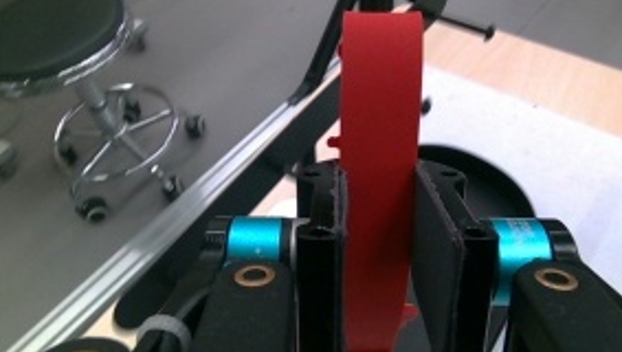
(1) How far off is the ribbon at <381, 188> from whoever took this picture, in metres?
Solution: I'd say 0.098 m.
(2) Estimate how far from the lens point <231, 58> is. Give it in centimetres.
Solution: Somewhere near 154.0 cm.
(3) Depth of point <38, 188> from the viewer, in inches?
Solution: Its depth is about 50.9 in.
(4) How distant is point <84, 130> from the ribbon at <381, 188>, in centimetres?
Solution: Approximately 140.5 cm.
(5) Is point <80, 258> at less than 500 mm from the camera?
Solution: no
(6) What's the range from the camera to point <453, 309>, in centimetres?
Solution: Depth: 7.4 cm.
